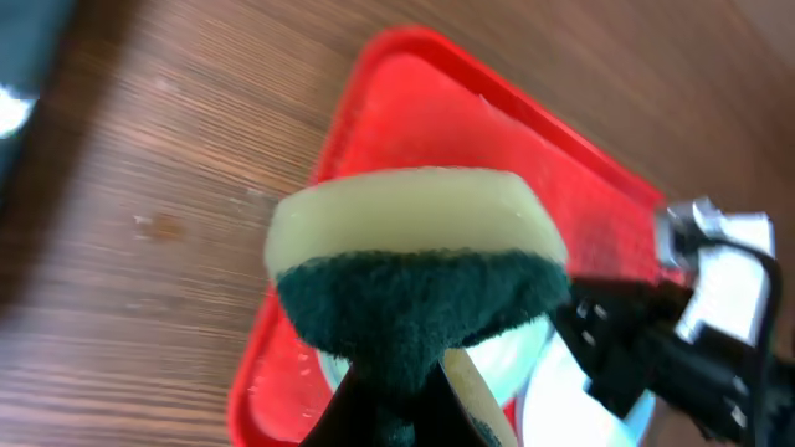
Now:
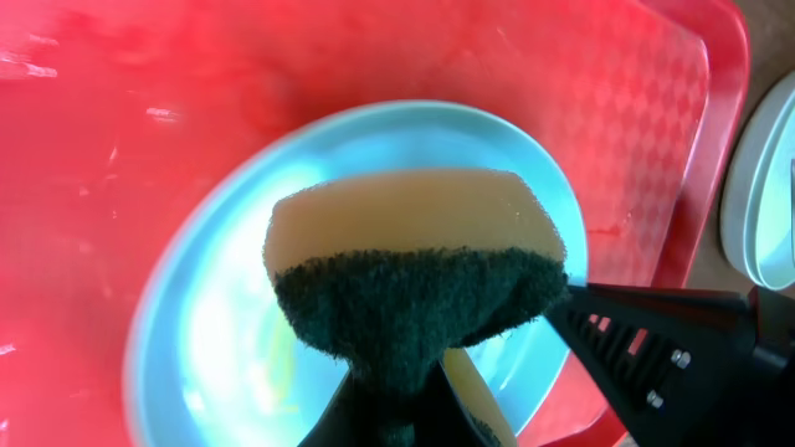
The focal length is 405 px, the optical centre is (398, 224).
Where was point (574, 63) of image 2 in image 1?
[599, 222]
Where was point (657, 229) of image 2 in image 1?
hidden
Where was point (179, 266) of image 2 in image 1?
hidden
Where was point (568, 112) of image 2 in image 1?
[594, 246]
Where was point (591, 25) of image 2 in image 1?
[609, 205]
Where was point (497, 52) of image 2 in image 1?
[563, 210]
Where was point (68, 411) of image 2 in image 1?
hidden
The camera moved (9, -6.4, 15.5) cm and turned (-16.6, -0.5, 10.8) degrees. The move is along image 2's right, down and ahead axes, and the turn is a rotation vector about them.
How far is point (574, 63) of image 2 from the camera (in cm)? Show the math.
Match in image 1: (599, 222)
Lens distortion: small
Without the rotation = (599, 222) rotated by (16.6, 0.5, -10.8) degrees = (600, 60)
Disparity in x = 600 - 574 = 26 px
Pixels from centre = 600 - 398 = 202 px
Depth = (focal length × move right - pixels from centre × move ahead) / disparity = (405 × 9 - 202 × 15.5) / 26 = (3645 - 3131) / 26 = 514 / 26 = 19.8 cm
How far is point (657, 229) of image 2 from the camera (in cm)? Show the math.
Match in image 1: hidden, so can't triangulate
Depth by eye ≈ 27.1 cm
